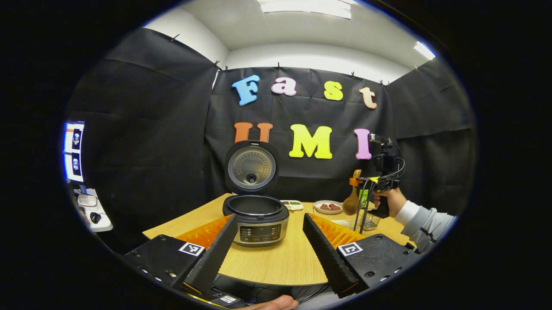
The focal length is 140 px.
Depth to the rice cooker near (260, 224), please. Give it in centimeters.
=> 34.8
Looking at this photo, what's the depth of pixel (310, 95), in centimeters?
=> 104.3
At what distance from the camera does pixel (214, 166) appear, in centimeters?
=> 105.1
